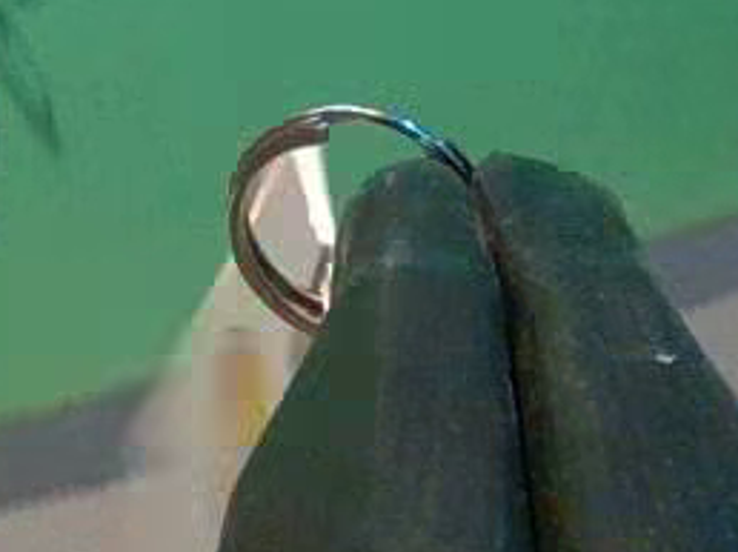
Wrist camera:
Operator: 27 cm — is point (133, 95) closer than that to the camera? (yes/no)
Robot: no
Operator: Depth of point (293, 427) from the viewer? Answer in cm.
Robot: roughly 6.7 cm
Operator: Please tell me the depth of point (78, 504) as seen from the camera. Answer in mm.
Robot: roughly 486 mm
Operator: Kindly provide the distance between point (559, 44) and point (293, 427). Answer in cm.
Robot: roughly 34.9 cm
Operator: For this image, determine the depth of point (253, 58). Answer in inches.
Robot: roughly 14.9 in
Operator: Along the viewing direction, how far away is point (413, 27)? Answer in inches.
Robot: roughly 15.1 in
